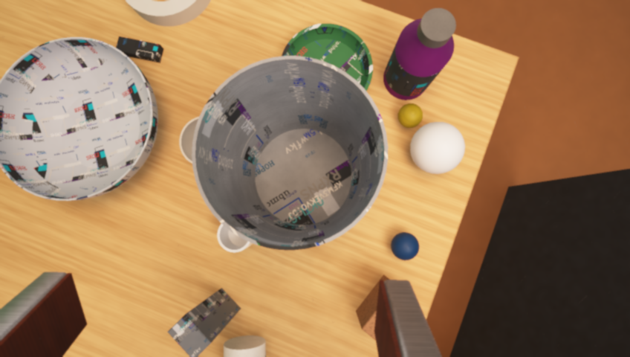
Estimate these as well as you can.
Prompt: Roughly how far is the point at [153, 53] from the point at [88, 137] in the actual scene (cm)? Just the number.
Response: 12.6

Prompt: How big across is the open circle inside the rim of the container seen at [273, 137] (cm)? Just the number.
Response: 13.2

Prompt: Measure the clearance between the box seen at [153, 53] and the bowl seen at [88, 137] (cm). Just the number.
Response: 2.4

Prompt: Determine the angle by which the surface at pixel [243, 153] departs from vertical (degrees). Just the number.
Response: 4

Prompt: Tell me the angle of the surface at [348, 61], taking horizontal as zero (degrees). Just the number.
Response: 0

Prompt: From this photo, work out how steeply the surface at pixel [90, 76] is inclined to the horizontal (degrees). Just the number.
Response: 35

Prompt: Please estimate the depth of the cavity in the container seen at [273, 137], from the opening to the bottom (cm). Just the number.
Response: 17.3

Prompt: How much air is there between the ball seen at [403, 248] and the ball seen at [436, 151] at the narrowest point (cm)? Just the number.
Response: 7.0

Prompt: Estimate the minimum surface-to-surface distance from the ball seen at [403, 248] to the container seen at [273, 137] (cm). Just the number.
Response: 6.3

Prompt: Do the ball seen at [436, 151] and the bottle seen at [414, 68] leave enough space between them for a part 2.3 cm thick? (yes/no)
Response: Yes.

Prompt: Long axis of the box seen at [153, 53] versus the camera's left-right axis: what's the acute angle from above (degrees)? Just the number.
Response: 12

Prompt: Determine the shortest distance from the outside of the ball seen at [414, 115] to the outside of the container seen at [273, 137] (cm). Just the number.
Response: 6.7

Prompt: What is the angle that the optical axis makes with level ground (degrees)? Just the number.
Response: 84

